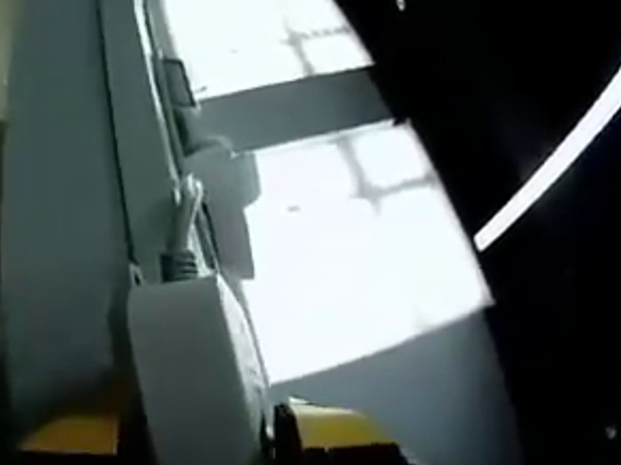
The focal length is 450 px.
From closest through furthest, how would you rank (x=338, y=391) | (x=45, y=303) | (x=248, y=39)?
(x=45, y=303), (x=338, y=391), (x=248, y=39)

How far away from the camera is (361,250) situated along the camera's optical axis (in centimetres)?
309.9

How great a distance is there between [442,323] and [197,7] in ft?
11.86

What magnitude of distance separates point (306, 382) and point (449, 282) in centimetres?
120.7

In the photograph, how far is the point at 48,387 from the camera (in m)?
0.10

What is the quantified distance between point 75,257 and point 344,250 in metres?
2.98

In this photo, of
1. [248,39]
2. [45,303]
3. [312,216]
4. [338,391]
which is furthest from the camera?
[248,39]

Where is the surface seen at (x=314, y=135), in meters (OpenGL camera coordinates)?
(0.046, 0.742, -3.418)

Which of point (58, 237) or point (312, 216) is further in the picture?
point (312, 216)

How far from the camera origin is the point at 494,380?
2862 millimetres

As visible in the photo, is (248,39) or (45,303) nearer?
(45,303)

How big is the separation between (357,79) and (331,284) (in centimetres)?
182.4

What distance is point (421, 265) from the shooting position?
10.184ft

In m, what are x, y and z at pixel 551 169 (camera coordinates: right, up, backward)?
(1.302, 0.296, -2.121)

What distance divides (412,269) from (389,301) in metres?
0.29

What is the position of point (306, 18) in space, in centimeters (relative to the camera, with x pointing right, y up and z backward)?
(4.1, 207.8, -405.5)

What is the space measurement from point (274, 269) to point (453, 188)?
60.63 inches

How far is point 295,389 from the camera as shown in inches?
104.70

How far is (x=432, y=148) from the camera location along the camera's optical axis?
3527 mm

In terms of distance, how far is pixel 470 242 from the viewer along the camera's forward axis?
3217mm

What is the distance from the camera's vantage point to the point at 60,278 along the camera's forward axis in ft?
0.38

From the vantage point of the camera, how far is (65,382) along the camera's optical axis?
0.10m

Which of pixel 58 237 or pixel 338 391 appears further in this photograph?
pixel 338 391
